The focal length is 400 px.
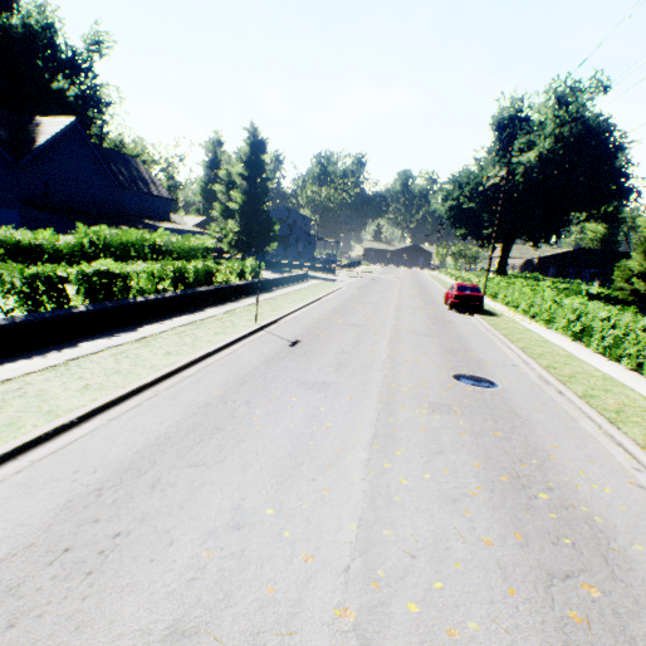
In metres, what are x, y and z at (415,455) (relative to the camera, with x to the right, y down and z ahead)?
(1.40, 2.04, 6.18)

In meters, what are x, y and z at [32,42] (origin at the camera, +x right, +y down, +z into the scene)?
(-30.31, -29.12, 41.23)

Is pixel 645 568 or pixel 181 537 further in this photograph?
pixel 645 568

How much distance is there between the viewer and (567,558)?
433 centimetres

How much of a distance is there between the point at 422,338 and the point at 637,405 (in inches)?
268

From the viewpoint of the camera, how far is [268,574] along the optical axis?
141 inches

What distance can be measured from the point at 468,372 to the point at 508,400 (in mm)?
2006

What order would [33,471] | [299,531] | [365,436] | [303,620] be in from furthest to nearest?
[365,436] → [33,471] → [299,531] → [303,620]

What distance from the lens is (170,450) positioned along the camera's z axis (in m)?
5.48

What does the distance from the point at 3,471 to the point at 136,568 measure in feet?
8.07

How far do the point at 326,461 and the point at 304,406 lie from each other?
1.98 meters

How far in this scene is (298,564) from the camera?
375cm

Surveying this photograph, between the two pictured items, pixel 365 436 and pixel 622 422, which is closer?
pixel 365 436

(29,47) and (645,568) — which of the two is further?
(29,47)

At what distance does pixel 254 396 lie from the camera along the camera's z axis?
7.79m

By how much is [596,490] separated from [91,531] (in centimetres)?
648

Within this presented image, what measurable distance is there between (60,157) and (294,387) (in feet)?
113

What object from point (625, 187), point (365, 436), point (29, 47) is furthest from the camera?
point (625, 187)

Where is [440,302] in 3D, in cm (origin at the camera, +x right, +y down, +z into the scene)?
(835, -143, 2935)

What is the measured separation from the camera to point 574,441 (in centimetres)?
745

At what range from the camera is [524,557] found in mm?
4264

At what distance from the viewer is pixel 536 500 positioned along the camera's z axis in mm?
5361

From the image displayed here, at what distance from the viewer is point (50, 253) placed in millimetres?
20517
